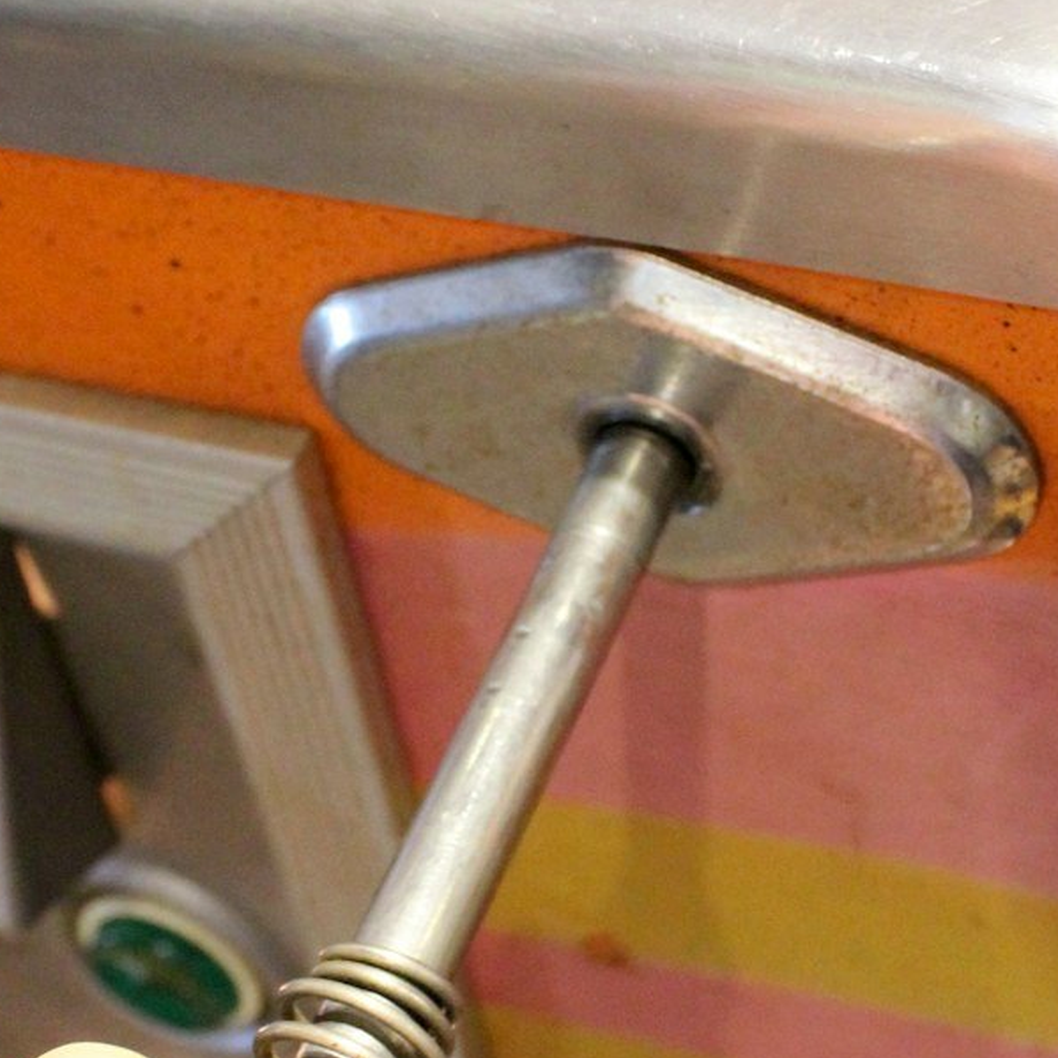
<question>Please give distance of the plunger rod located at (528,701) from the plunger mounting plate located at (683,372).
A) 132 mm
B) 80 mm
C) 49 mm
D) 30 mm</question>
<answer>C) 49 mm</answer>
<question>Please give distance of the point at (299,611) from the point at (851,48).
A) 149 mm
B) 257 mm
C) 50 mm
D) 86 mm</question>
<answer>A) 149 mm</answer>
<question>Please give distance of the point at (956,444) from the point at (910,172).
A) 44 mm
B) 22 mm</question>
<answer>A) 44 mm</answer>
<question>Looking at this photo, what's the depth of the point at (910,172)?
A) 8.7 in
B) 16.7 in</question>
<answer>B) 16.7 in</answer>
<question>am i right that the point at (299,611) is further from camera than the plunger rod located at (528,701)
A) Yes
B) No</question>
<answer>A) Yes</answer>
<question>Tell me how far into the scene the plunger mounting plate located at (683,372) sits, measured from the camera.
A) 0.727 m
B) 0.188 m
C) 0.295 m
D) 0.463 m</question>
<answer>D) 0.463 m</answer>
